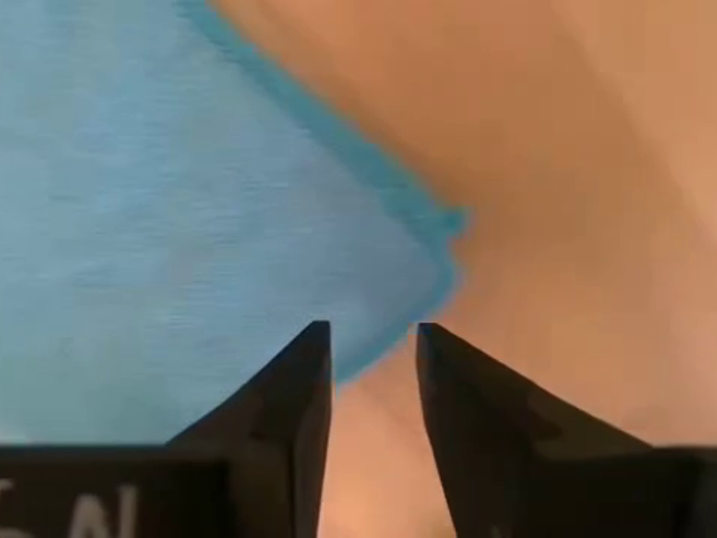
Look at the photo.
(1) Required end-effector translation to the light-blue towel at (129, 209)?
Solution: 6.7 cm to the left, 2.4 cm up, 3.4 cm forward
